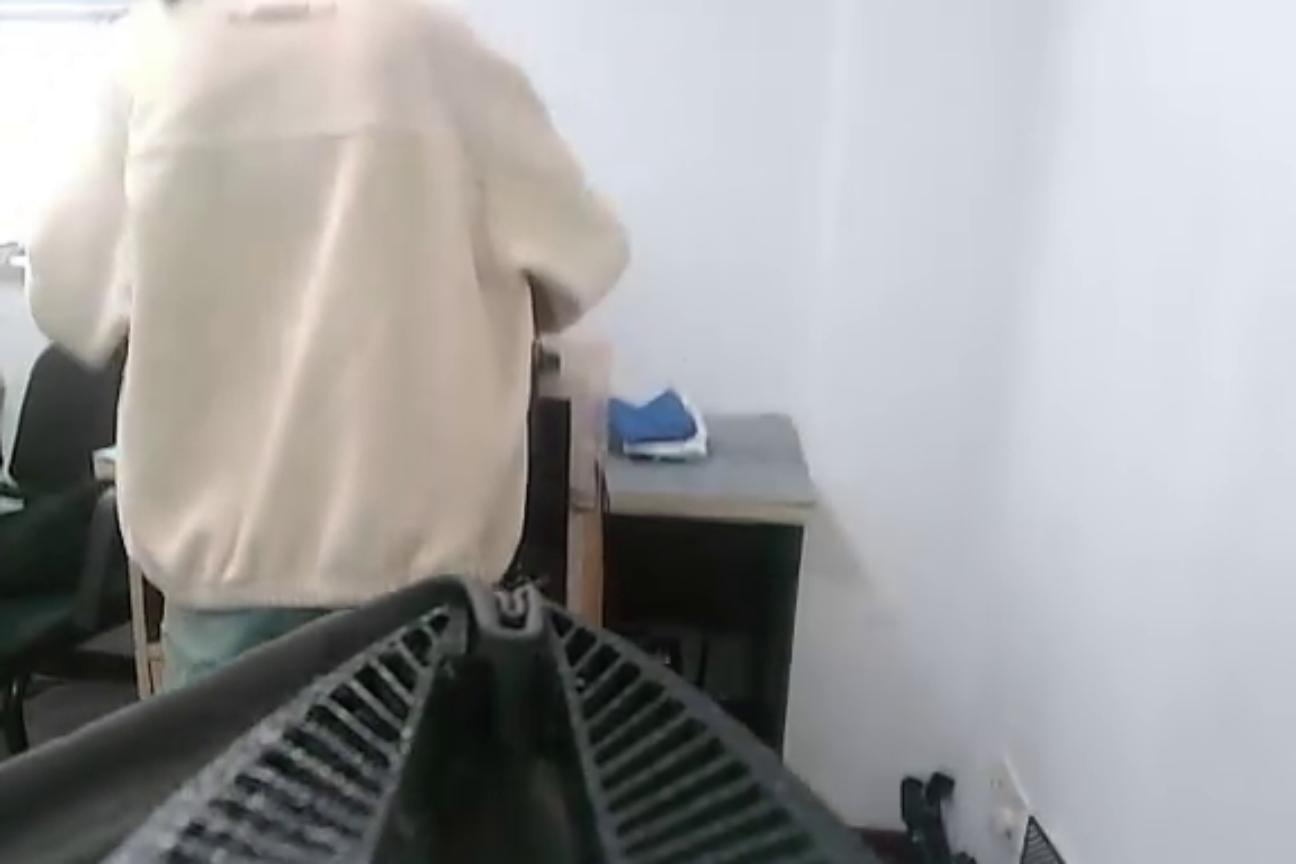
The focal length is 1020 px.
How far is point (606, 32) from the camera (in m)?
1.638
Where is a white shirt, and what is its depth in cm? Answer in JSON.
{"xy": [322, 205], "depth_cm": 91.7}
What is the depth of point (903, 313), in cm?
163.5
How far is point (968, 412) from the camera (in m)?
1.640
